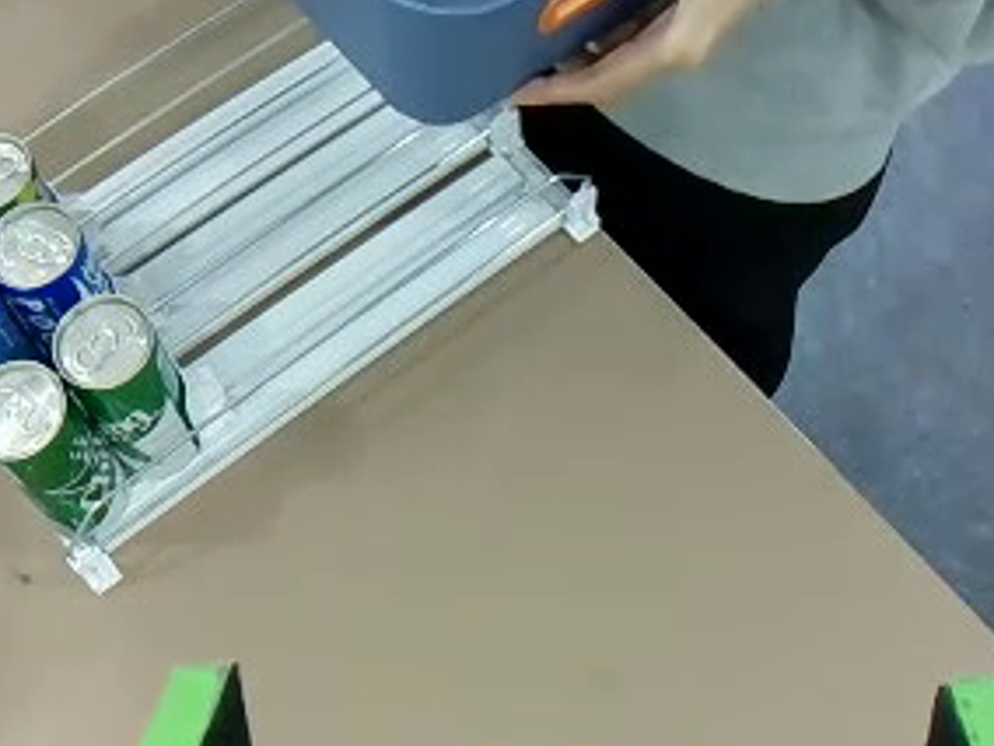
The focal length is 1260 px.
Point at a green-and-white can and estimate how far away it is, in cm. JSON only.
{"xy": [113, 355], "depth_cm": 58.9}
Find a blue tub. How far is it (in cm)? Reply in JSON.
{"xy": [446, 15], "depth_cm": 46.5}
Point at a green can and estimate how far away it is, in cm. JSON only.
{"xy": [26, 425], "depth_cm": 57.0}
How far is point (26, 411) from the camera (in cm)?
57.2
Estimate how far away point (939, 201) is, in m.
1.88
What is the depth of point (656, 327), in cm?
76.9
